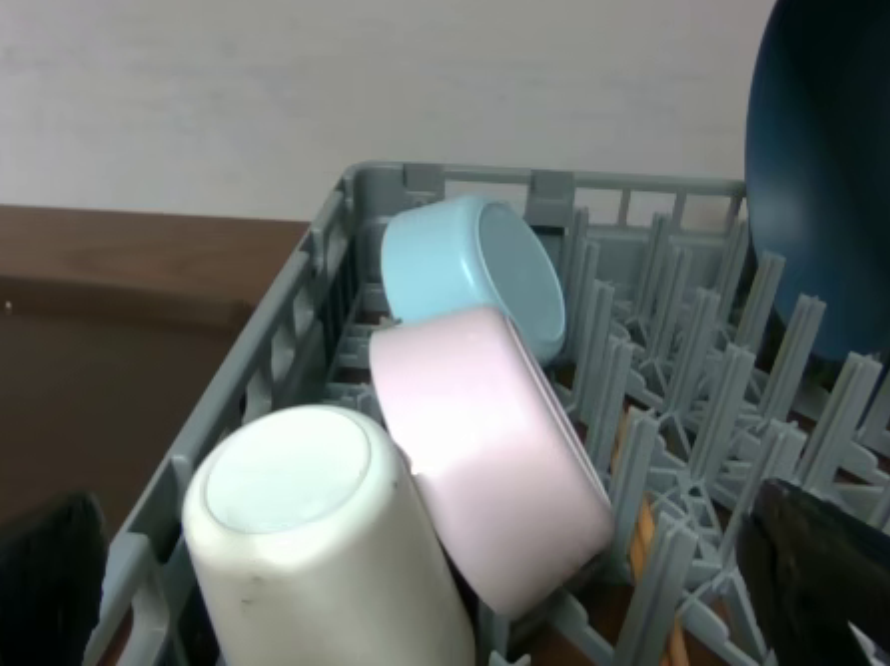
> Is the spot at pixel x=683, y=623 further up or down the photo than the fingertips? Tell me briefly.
In the photo, the spot at pixel x=683, y=623 appears further down.
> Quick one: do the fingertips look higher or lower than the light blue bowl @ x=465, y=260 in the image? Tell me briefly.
The fingertips are lower in the image.
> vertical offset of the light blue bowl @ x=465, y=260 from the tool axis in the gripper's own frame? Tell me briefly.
Move the gripper 4.1 centimetres down.
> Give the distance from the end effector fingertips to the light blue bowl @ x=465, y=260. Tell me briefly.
The fingertips are 23.1 centimetres from the light blue bowl @ x=465, y=260.
